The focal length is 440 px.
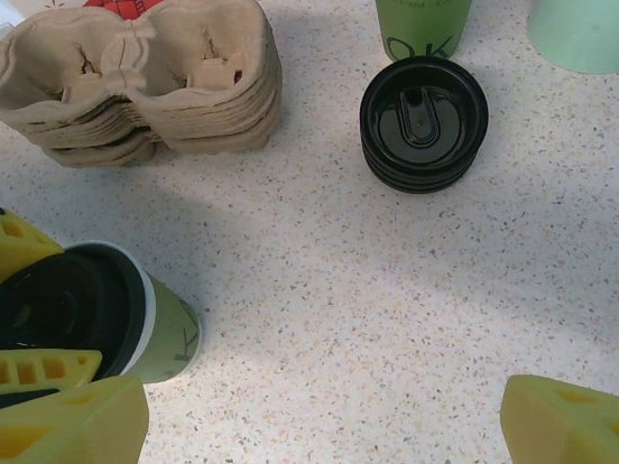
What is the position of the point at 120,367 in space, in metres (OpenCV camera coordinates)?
(-0.096, 0.069, 0.222)

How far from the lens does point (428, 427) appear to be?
0.290 metres

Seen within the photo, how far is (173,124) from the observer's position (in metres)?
0.320

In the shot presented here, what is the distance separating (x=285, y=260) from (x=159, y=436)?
15.9cm

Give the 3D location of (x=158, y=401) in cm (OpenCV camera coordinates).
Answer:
(-11.4, 12.8, 33.0)

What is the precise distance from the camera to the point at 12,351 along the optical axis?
7.07 inches

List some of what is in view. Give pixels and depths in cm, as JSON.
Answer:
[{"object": "black lids", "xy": [424, 123], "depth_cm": 32.5}, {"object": "takeout coffee", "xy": [164, 336], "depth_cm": 26.2}, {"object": "nested cups", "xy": [425, 6], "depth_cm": 31.0}, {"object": "carriers", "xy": [141, 79], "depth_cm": 32.2}]

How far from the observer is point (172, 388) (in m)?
0.332

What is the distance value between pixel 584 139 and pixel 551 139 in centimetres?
2.5

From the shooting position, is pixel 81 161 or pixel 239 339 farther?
pixel 81 161

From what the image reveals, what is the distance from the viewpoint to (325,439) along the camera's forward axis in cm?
29.9

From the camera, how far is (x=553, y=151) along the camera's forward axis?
0.343 m

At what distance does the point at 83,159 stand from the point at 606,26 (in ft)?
1.378

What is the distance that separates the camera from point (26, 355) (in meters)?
0.183

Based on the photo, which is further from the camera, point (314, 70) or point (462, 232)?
point (314, 70)

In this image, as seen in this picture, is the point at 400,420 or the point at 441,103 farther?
the point at 441,103

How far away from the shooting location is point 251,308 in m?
0.343

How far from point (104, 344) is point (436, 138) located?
25.4 cm
